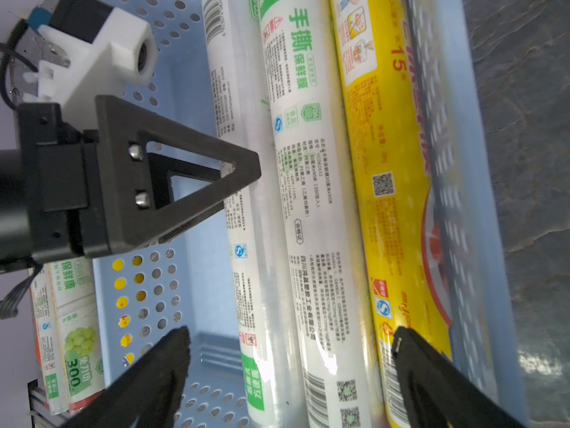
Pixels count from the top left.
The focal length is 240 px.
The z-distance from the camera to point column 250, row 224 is 16 cm.
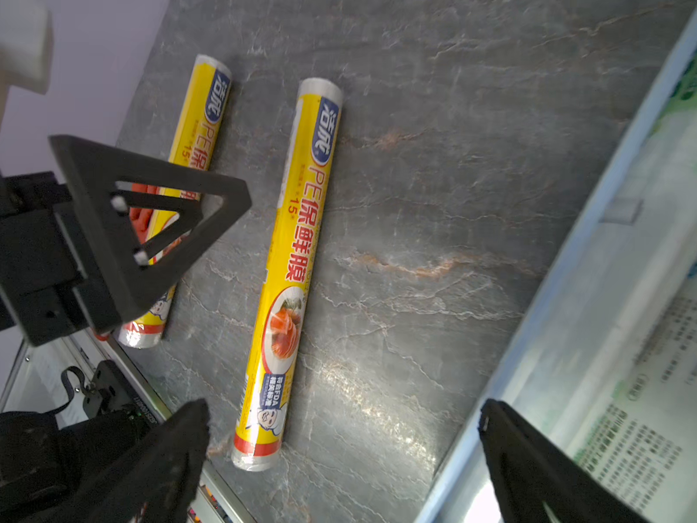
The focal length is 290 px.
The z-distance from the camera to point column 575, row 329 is 16 cm.
